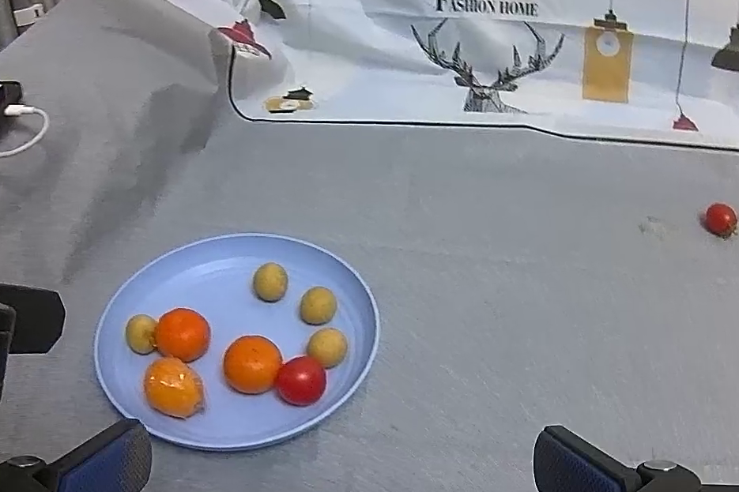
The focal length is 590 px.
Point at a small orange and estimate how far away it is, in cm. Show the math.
Pixel: (171, 384)
Edge pixels: (173, 358), (173, 416)
Apparent size = 416 - 358 = 58 px
Real size ≈ 3.7 cm
Depth = focal length × real size / apparent size = 590 × 3.7 / 58 = 37.6 cm
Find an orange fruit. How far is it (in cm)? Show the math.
Pixel: (250, 362)
Edge pixels: (238, 391), (263, 337)
Apparent size = √((263 - 238)² + (391 - 337)²) = 60 px
Real size ≈ 3.8 cm
Depth = focal length × real size / apparent size = 590 × 3.8 / 60 = 37.4 cm
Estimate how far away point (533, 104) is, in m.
0.667
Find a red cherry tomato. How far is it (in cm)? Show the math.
Pixel: (302, 380)
Edge pixels: (283, 399), (318, 364)
Apparent size = √((318 - 283)² + (399 - 364)²) = 49 px
Real size ≈ 3.2 cm
Depth = focal length × real size / apparent size = 590 × 3.2 / 49 = 38.5 cm
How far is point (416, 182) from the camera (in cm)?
56.4
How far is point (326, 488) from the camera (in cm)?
33.6
